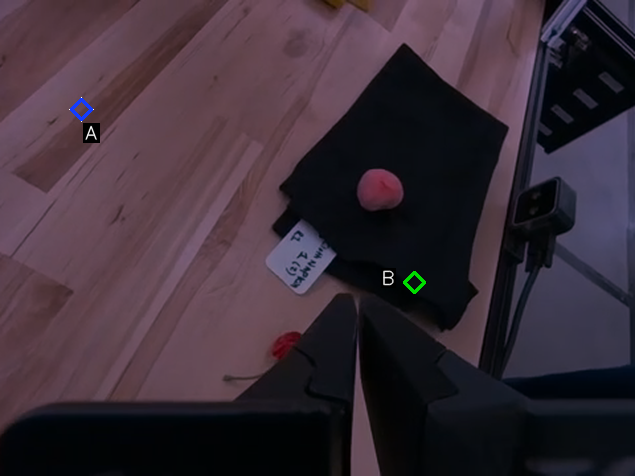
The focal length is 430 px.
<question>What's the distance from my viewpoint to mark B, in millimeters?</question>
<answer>299 mm</answer>
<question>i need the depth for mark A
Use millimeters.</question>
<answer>272 mm</answer>
